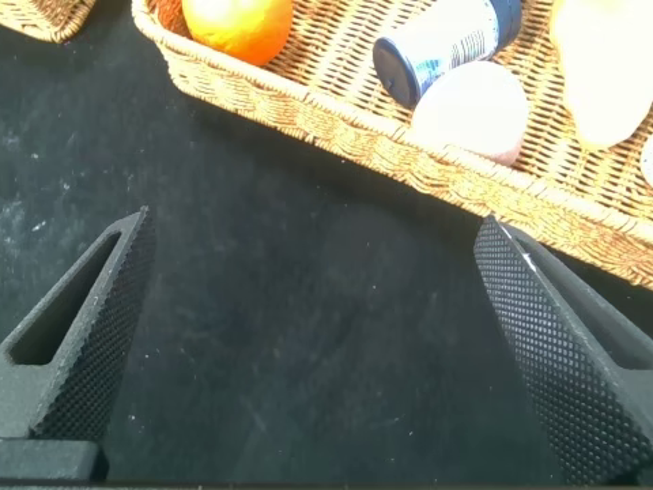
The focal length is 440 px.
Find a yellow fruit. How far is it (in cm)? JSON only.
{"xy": [238, 26], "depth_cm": 27.0}
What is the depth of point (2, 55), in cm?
36.6
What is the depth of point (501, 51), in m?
0.31
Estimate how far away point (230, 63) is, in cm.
26.0
